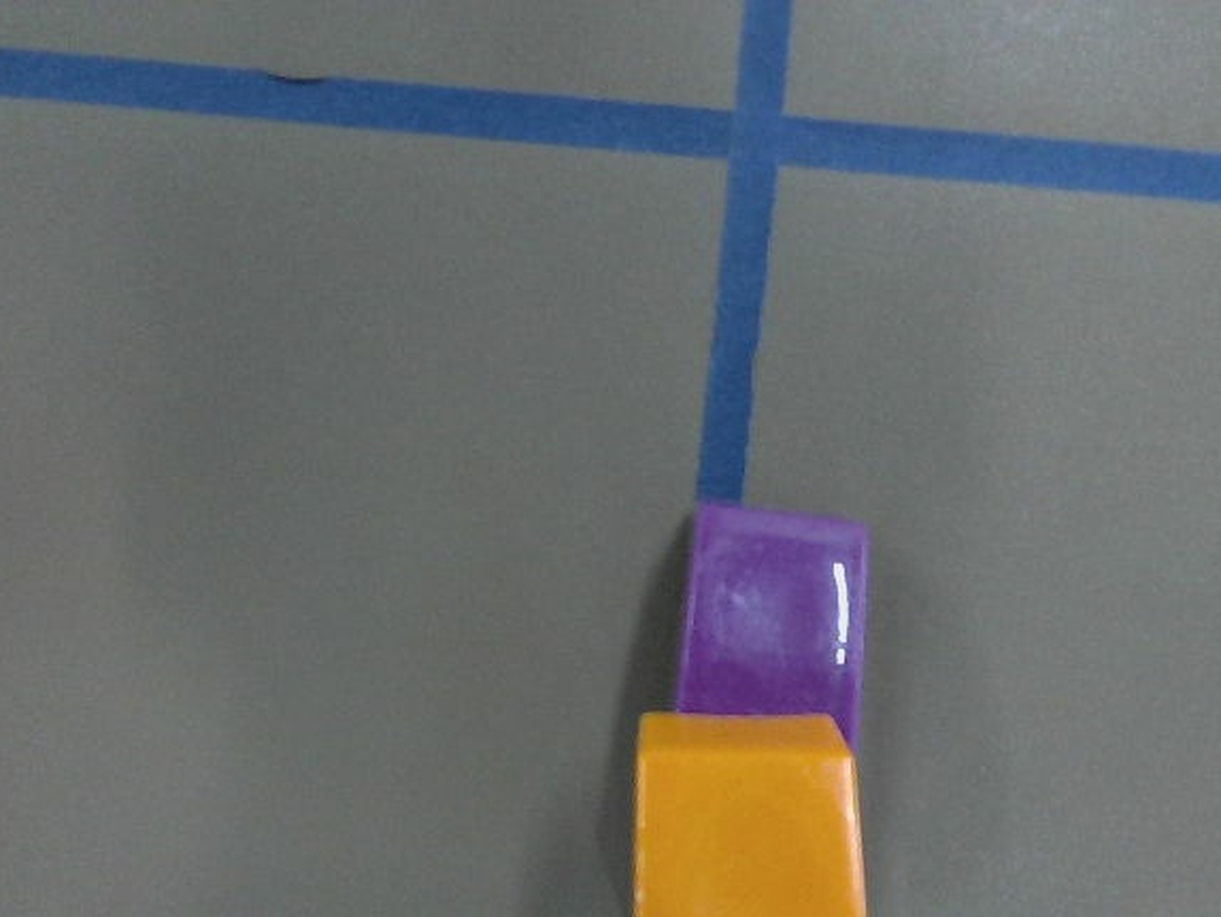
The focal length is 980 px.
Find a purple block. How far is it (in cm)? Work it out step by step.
Location: (775, 607)
Edge pixels: (685, 616), (863, 636)
Apparent size = √((863 − 685)² + (636 − 616)²) = 179 px
Physical size ≈ 3.2 cm
Depth = focal length × physical size / apparent size = 980 × 3.2 / 179 = 17.5 cm
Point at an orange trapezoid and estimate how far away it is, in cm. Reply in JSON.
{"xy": [749, 864], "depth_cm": 13.7}
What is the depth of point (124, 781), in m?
0.203
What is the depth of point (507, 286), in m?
0.200
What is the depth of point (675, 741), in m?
0.145
